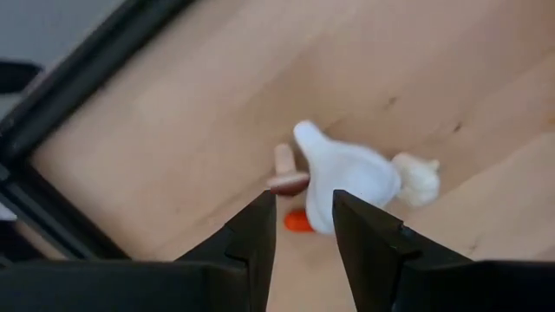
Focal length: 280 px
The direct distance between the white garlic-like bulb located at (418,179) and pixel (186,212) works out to 6.4 inches.
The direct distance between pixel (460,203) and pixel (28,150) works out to 12.1 inches.
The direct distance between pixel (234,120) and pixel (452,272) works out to 6.4 inches.
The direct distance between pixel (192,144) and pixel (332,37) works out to 4.6 inches.
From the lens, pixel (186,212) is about 8.3 inches away.
